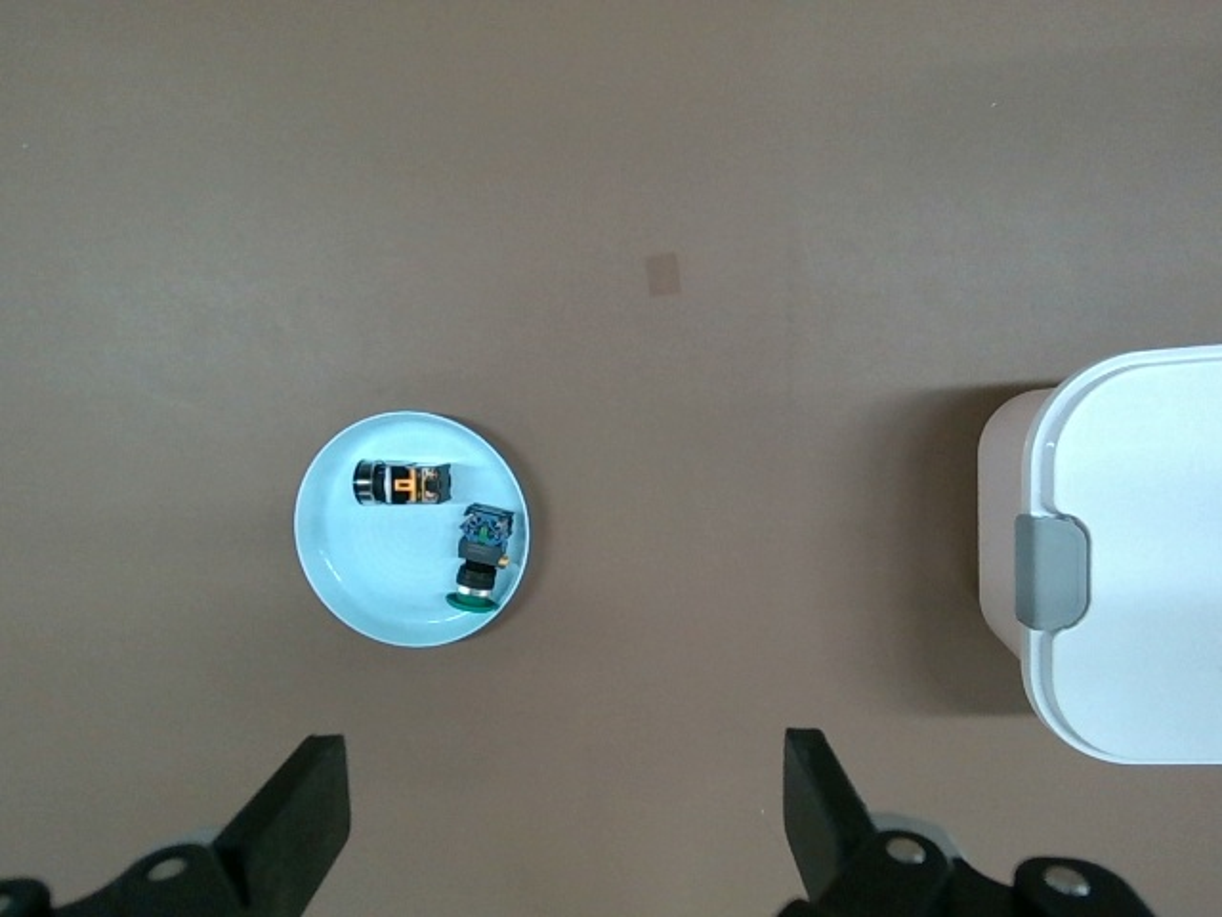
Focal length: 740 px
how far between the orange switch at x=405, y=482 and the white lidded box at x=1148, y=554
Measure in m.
0.474 m
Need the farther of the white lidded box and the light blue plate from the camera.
the light blue plate
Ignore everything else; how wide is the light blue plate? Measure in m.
0.184 m
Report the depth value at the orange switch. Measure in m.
0.548 m
